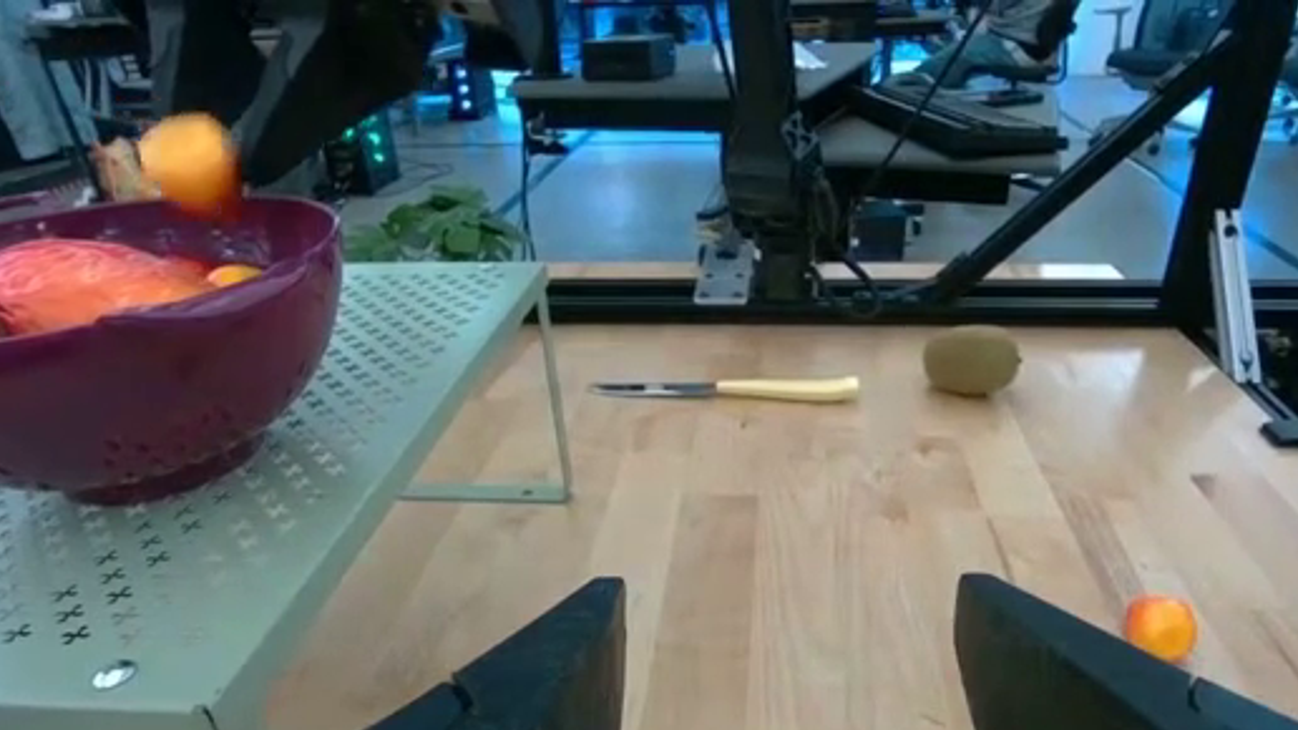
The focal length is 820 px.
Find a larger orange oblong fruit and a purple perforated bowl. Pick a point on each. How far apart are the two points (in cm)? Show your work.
Larger orange oblong fruit: pixel (187, 147), depth ≈ 27.1 cm
Purple perforated bowl: pixel (109, 411), depth ≈ 21.1 cm
Gap in the image plane ≈ 9.4 cm
Depth gap = 27.1 − 21.1 = 6.0 cm
Total distance = √(gap in the image plane² + depth gap²) = √(9.4² + 6.0²) = 11.2 cm
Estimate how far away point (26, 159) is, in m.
4.213
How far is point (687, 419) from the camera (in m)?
0.616
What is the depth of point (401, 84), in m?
0.307
